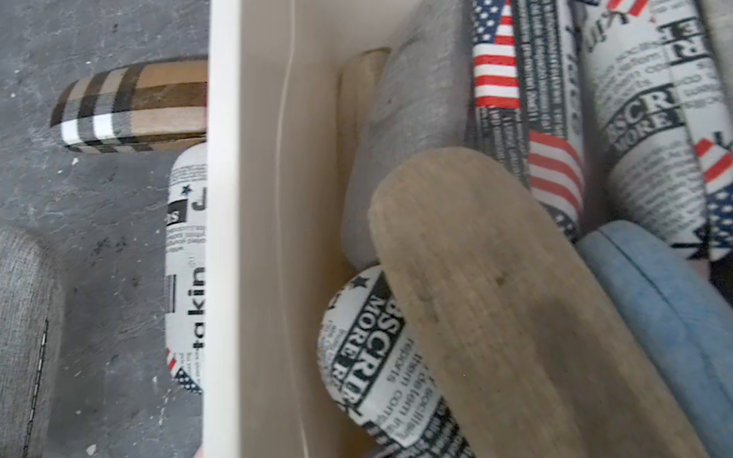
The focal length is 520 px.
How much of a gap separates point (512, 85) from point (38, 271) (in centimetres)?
23.6

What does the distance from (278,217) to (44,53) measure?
404mm

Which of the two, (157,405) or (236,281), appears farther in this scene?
(157,405)

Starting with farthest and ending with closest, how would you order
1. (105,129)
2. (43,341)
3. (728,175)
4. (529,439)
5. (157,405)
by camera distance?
(105,129), (157,405), (43,341), (728,175), (529,439)

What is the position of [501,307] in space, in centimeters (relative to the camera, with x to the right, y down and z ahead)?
(3.7, 2.1, 15.5)

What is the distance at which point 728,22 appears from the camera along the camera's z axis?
20.4cm

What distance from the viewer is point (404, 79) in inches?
9.81

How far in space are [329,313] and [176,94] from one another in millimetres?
241

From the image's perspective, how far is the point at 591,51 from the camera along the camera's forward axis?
22.2cm

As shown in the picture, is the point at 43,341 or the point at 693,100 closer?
the point at 693,100

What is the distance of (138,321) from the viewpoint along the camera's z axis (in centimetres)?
35.6

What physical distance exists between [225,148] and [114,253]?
0.254 m

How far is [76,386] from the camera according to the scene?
0.352m

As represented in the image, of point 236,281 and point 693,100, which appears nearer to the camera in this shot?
point 236,281

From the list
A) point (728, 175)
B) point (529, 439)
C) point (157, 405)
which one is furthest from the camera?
point (157, 405)

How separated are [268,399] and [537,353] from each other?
8.2 cm

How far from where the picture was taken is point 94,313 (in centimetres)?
36.5

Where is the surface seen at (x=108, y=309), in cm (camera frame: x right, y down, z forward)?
(-19.6, 5.7, 36.4)

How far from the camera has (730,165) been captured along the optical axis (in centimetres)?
18.7

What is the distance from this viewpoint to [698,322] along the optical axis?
16.3 centimetres

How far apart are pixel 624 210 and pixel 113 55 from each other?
16.15 inches

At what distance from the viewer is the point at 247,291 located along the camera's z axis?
163 mm

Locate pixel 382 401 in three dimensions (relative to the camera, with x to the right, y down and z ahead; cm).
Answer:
(0.4, 5.5, 17.7)
